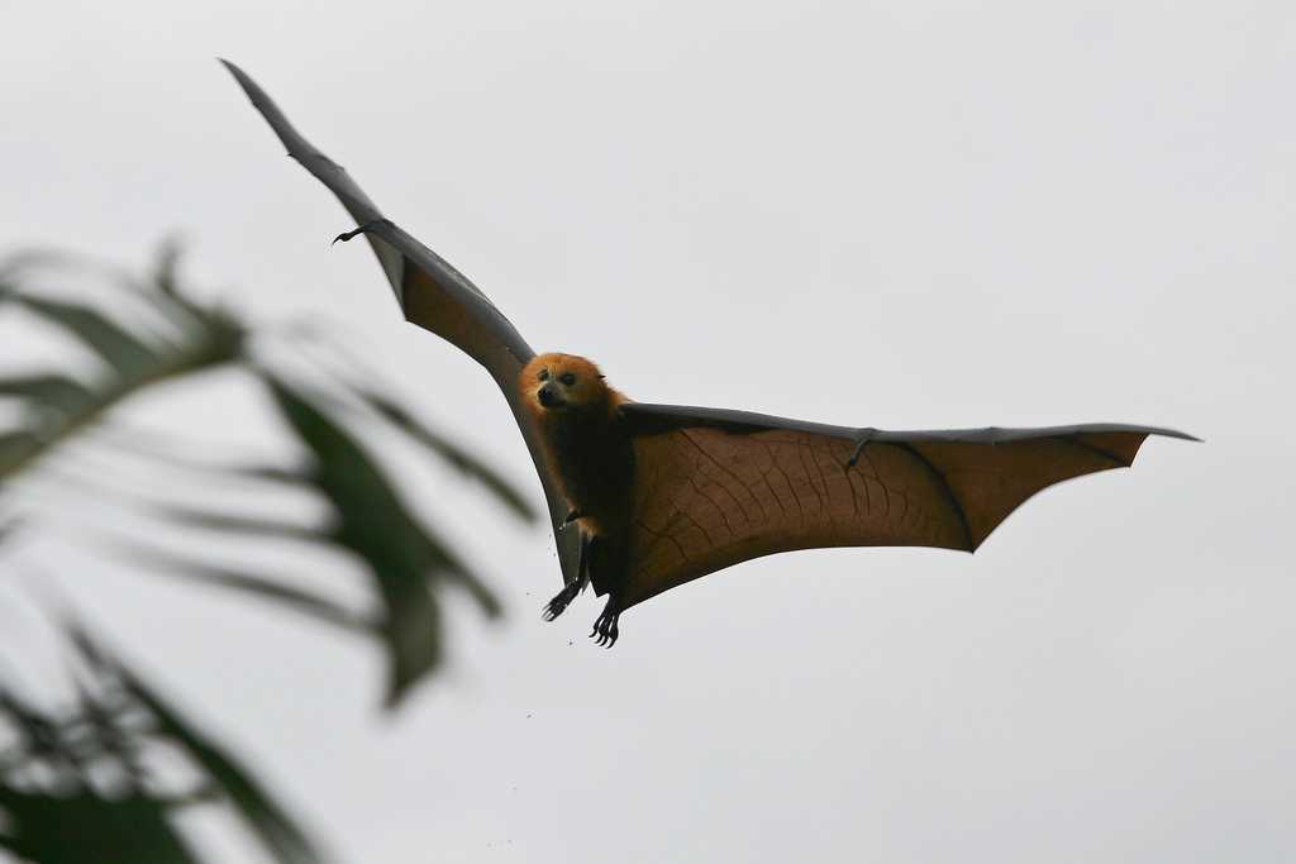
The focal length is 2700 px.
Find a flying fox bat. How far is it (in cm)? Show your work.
Location: (704, 457)
Edges: (222, 61), (1124, 466)
Apparent size = sqrt((1124 - 222)^2 + (466 - 61)^2) = 989 px
Real size: about 69.0 cm
Depth = focal length * real size / apparent size = 2700 * 69.0 / 989 = 188.4 cm
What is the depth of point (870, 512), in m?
1.910
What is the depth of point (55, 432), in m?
0.783
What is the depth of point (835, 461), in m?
1.868
